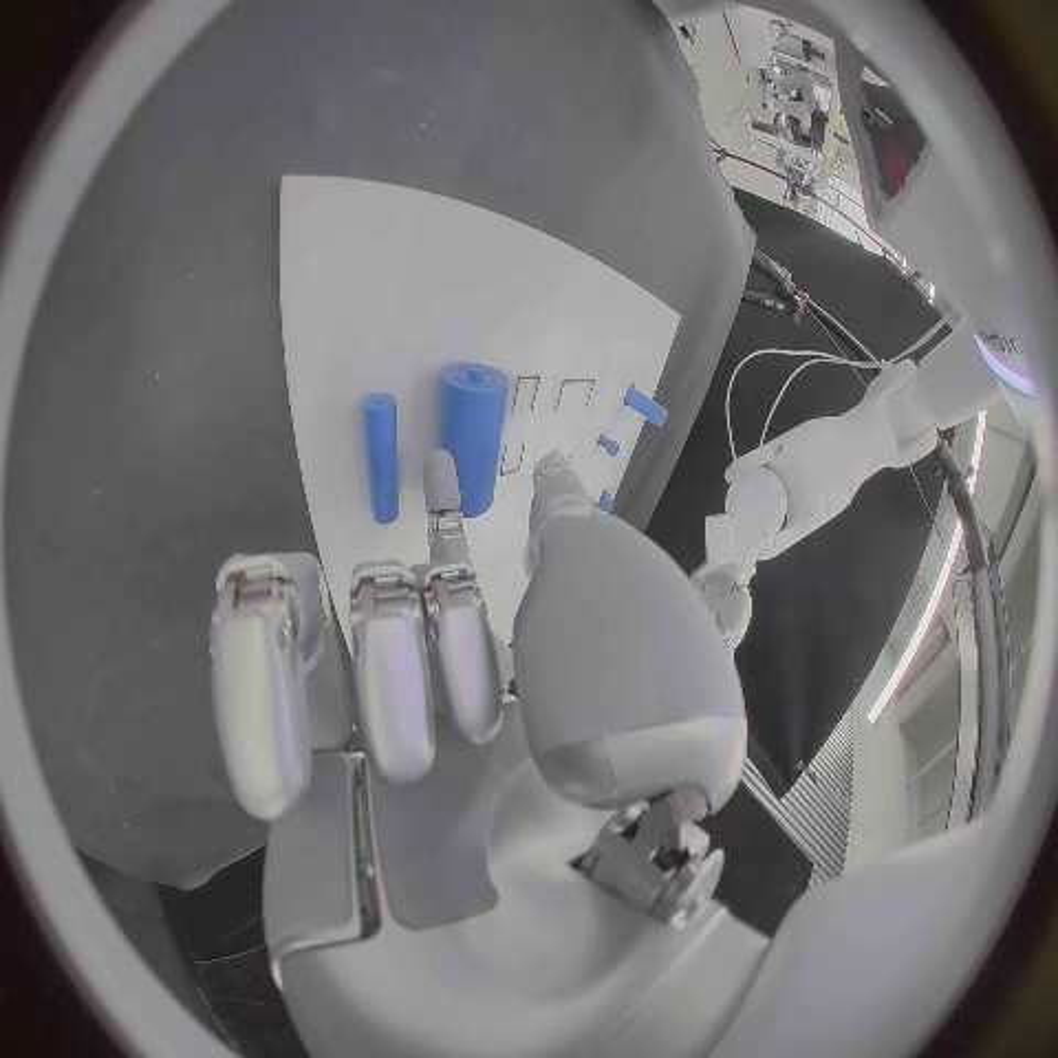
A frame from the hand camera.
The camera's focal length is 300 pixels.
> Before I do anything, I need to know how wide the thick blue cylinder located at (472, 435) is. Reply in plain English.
The real-world width of the thick blue cylinder located at (472, 435) is close to 2.8 centimeters.
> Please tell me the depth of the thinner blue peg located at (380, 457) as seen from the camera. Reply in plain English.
As far as I can tell, the thinner blue peg located at (380, 457) is 12.0 centimeters from the camera.
